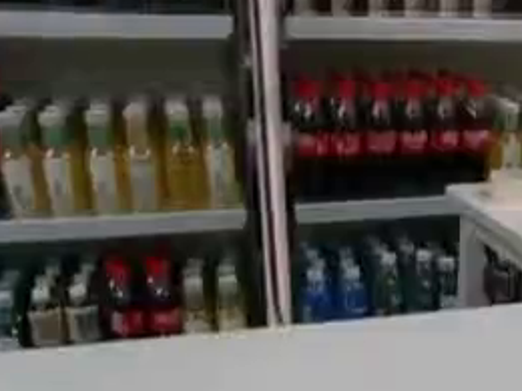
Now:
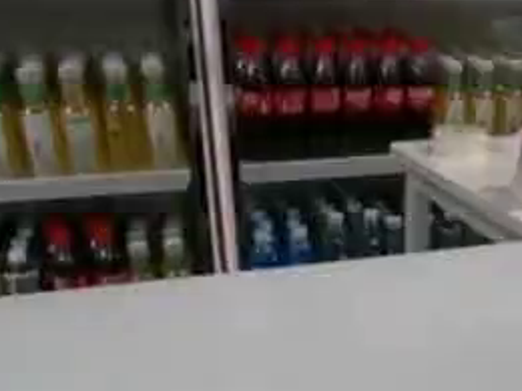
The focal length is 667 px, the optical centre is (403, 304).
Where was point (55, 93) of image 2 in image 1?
[119, 135]
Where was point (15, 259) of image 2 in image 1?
[76, 294]
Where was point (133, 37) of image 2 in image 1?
[195, 80]
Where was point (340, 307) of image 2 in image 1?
[392, 367]
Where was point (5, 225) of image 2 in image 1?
[68, 259]
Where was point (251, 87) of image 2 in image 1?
[308, 128]
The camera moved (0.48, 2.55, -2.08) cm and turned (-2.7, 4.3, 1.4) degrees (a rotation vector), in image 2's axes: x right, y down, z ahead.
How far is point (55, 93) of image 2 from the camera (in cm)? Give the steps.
Same point in image 1: (119, 135)
Lens distortion: small
Corrected for the turn = (119, 135) rotated by (2.7, -4.3, -1.4) degrees = (49, 102)
Disparity in y = 102 - 93 = 9 px, too small to triangulate
Depth ≈ 123.9 cm
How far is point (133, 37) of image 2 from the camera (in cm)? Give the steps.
Same point in image 1: (195, 80)
Lens distortion: small
Corrected for the turn = (195, 80) rotated by (2.7, -4.3, -1.4) degrees = (128, 44)
Disparity in y = 44 - 37 = 7 px, too small to triangulate
Depth ≈ 151.6 cm
